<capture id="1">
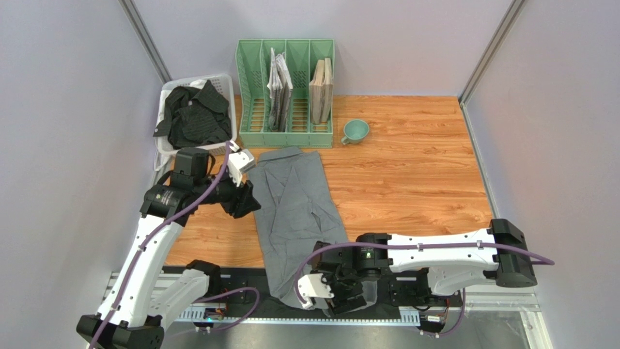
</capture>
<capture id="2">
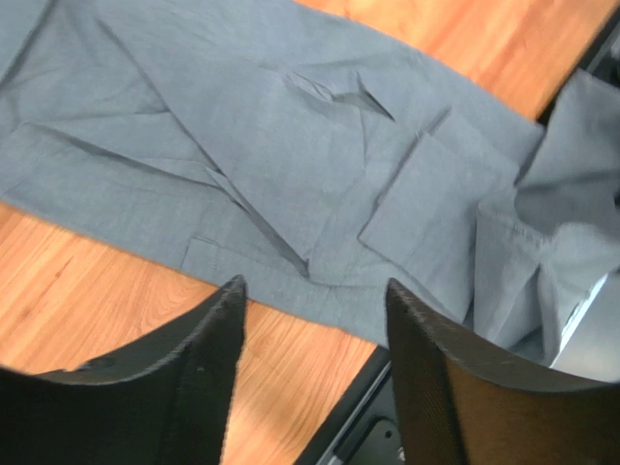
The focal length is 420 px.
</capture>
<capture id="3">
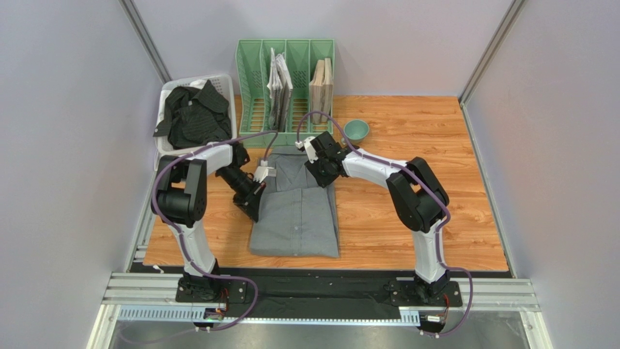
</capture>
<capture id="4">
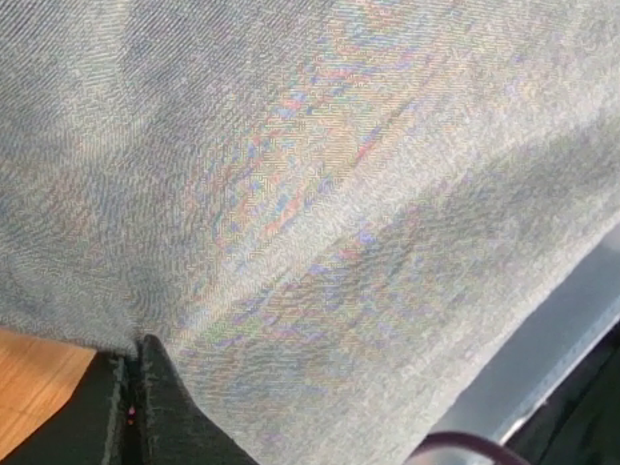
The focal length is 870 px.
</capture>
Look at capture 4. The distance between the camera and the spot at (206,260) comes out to 16.3 cm.
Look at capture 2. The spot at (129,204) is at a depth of 35.0 cm.
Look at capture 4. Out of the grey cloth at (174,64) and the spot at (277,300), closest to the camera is the grey cloth at (174,64).
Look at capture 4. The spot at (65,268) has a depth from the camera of 14.5 cm.
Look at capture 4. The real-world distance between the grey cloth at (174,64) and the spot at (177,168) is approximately 1.9 cm.
